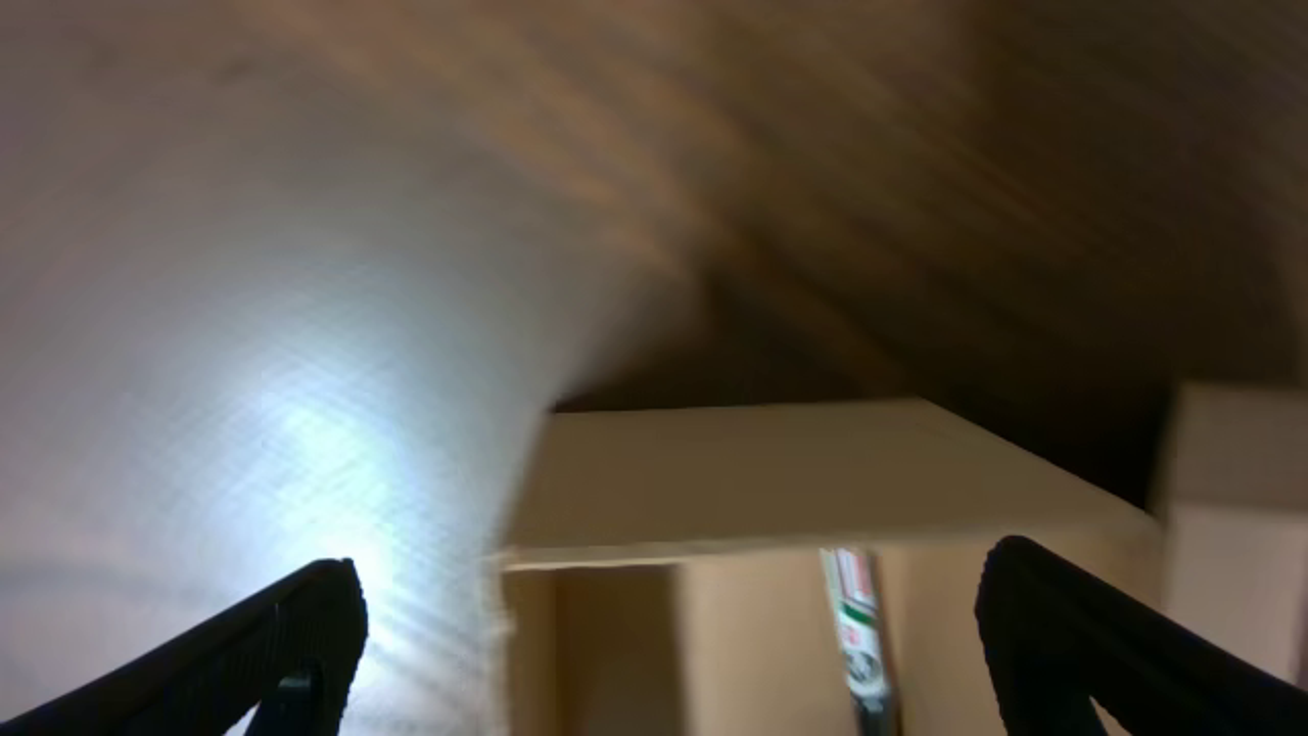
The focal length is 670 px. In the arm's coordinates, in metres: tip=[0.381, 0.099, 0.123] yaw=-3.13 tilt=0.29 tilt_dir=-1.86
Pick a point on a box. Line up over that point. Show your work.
Box: at (683, 508)
Spot straight below the gripper: (623, 464)
Error right in the picture ≈ 0.012 m
Error up in the picture ≈ -0.004 m
Picture right, in the arm's axes = (cos(yaw), sin(yaw)) = (cos(-3.13), sin(-3.13)) = (-1.000, -0.012)
Picture up, in the arm's axes = (-sin(yaw), cos(yaw)) = (0.012, -1.000)
Move = error right × picture right + error up × picture up = 0.012 × (-1.000, -0.012) + (-0.004) × (0.012, -1.000) = (-0.012, 0.004) m
Goal = tip + move = (0.381, 0.099) + (-0.012, 0.004) = (0.369, 0.103) m
Length of the move = √((-0.012)² + 0.004²) = 0.013 m
Lined up already (within 0.02 m)? 0.013 < 0.02, so yes
